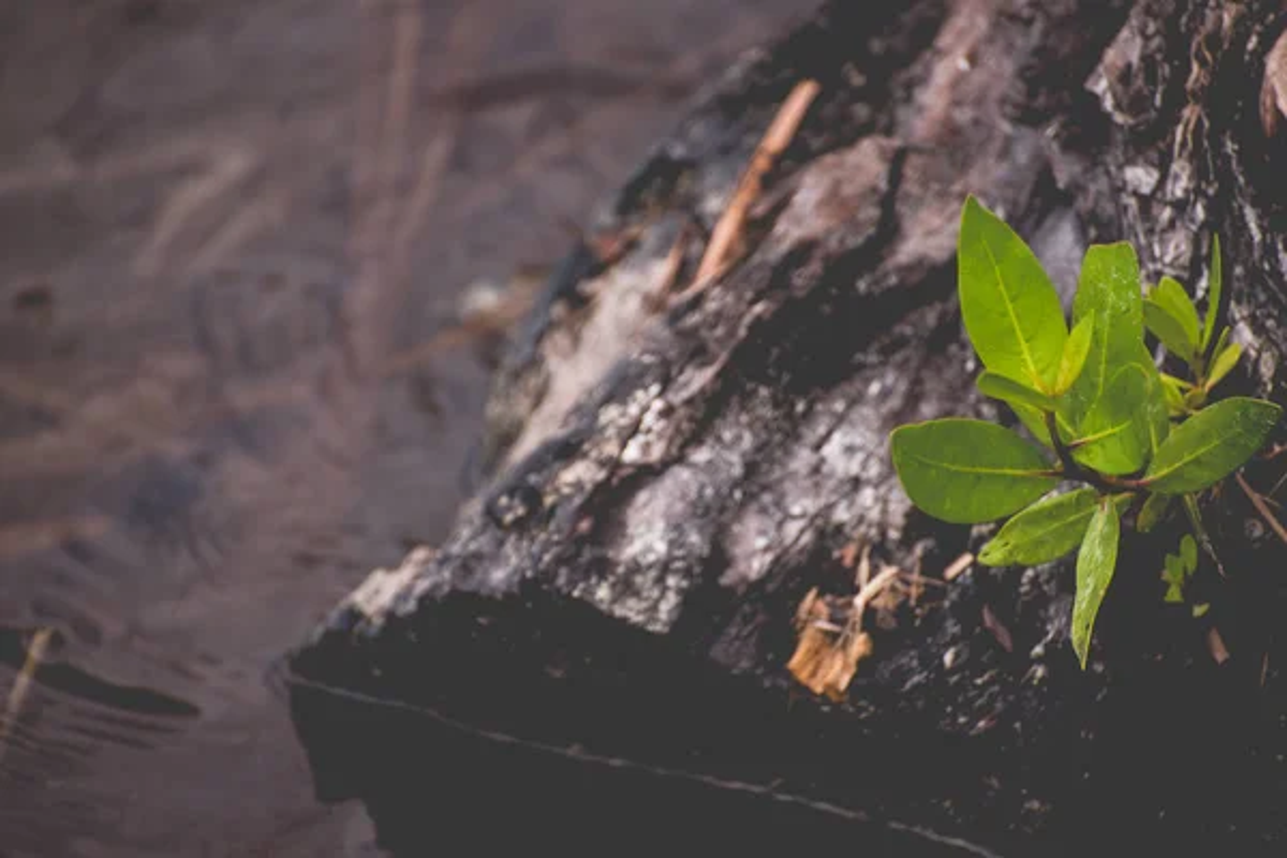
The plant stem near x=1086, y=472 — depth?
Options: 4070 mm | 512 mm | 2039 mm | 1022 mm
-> 512 mm
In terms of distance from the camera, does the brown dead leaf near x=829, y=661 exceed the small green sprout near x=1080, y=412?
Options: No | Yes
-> Yes
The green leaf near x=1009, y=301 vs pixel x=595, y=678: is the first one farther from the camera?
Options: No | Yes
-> No
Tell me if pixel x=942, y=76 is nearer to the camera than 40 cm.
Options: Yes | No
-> No
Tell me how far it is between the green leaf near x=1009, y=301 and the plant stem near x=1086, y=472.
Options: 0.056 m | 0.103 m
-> 0.056 m
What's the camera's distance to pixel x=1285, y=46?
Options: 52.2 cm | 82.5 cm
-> 52.2 cm
